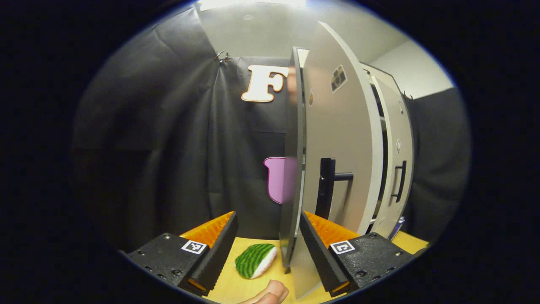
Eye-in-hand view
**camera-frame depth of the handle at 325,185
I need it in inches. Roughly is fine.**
5 inches

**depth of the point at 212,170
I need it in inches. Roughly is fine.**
24 inches

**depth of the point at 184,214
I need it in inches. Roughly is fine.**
16 inches

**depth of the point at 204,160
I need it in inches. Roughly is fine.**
23 inches

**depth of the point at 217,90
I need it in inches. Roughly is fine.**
26 inches

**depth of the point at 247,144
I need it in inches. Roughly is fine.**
27 inches

